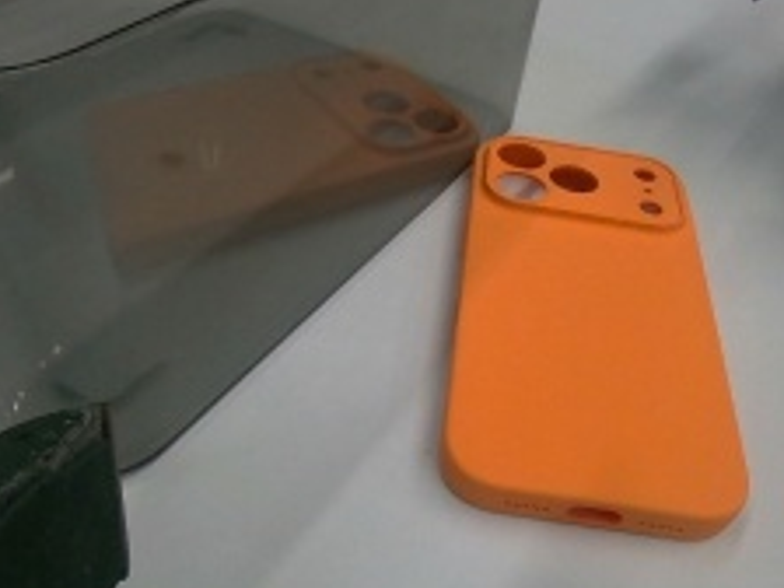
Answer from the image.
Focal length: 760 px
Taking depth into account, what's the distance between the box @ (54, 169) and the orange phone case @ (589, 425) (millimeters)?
129 mm.
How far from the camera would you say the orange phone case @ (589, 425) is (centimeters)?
18.9 cm.
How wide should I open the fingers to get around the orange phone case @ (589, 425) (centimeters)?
7.3 cm.
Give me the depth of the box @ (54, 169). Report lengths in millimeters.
122 mm.
